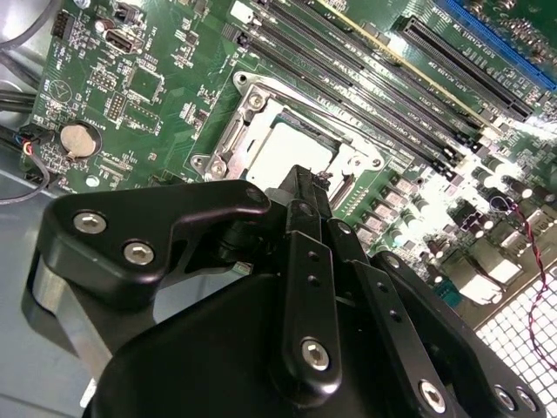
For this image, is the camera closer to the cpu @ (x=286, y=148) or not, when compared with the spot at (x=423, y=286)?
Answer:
No.
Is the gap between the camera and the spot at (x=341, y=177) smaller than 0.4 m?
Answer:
Yes.
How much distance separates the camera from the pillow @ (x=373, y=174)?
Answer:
Pillow not found.
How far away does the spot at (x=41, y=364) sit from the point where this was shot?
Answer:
0.137 m.
